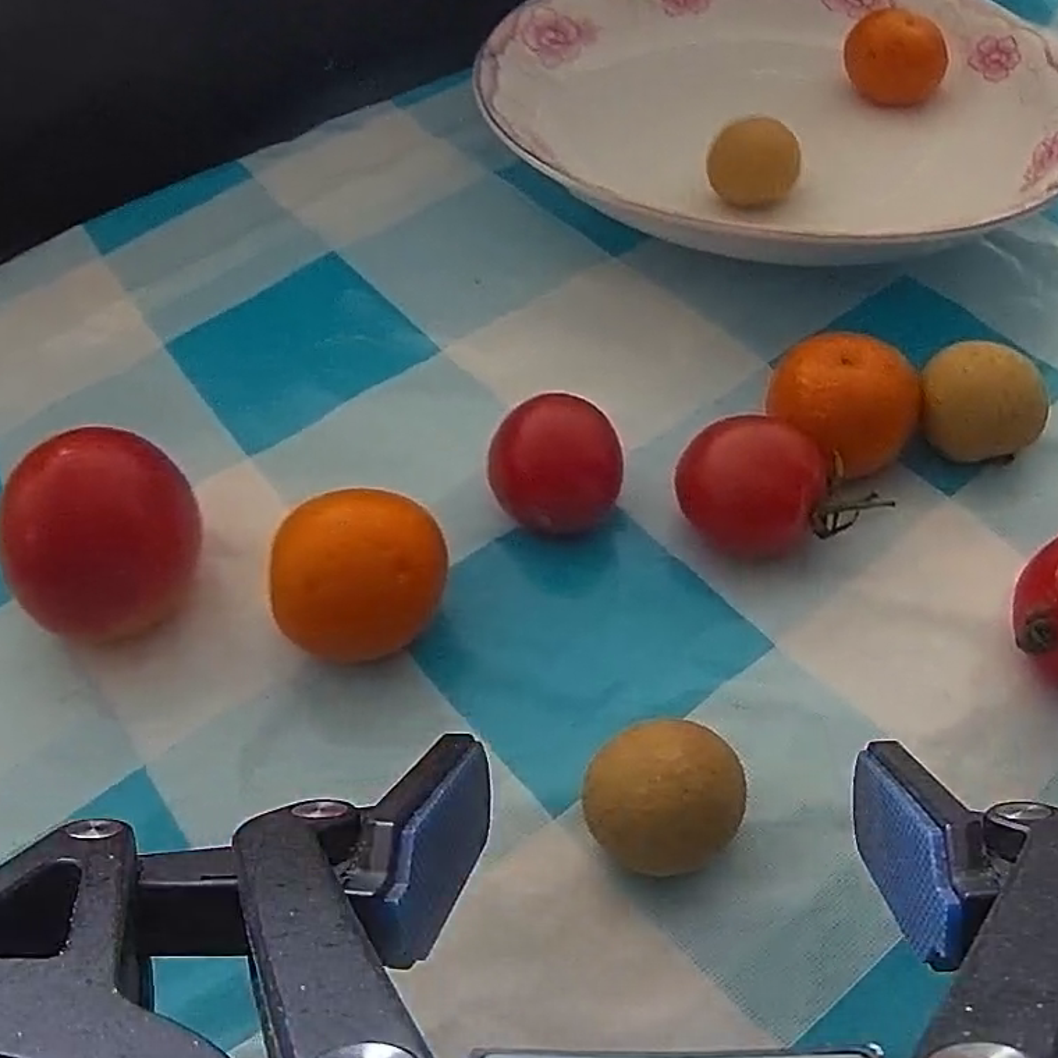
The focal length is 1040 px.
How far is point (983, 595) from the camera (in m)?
0.21
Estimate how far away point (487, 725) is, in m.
0.19
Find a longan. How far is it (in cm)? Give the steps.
Pixel: (664, 798)
Edges: (581, 799), (746, 799)
Size in the image = 746 - 581 = 165 px
Actual size ≈ 2.7 cm
Depth = focal length · actual size / size in the image = 1040 · 2.7 / 165 = 17.0 cm
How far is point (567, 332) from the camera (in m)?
0.26
